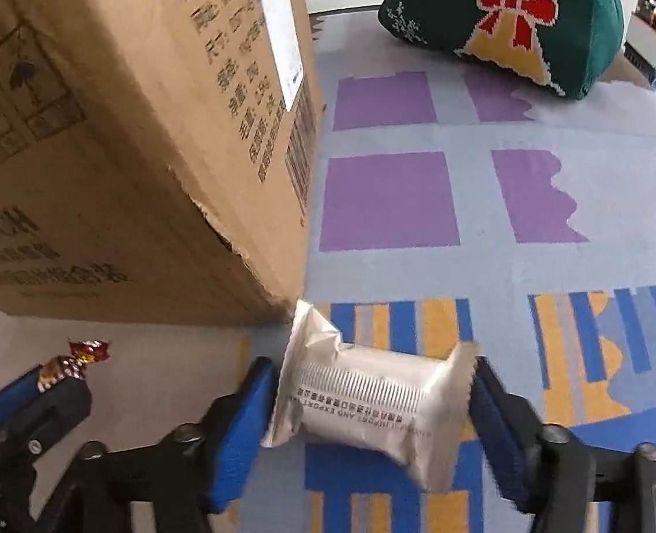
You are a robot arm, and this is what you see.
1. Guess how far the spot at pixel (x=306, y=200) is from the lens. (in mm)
159 millimetres
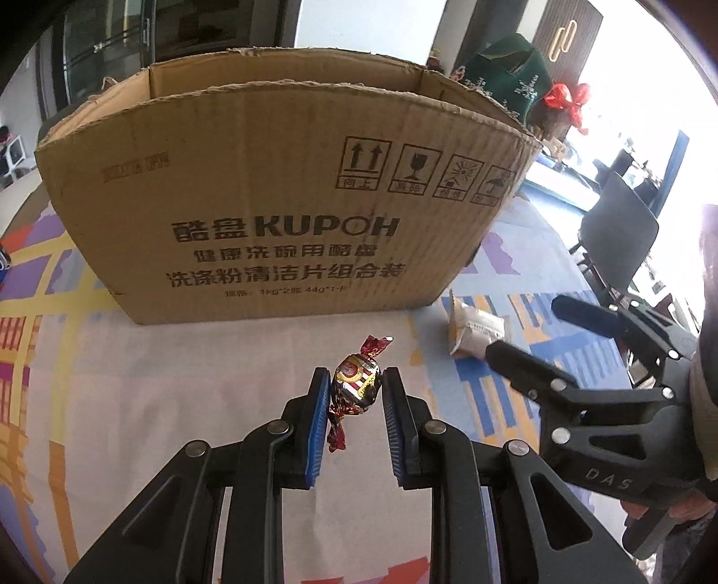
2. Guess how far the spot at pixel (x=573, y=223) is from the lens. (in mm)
2050 millimetres
